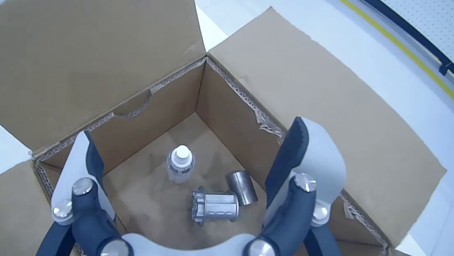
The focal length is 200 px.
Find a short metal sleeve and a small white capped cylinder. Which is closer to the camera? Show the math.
Short metal sleeve: at (242, 186), depth: about 31.4 cm
Small white capped cylinder: at (180, 166), depth: about 24.4 cm
Comparison: 24.4 < 31.4
Closer: small white capped cylinder
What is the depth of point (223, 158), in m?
0.371
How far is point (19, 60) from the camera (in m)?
0.152
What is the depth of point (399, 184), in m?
0.205
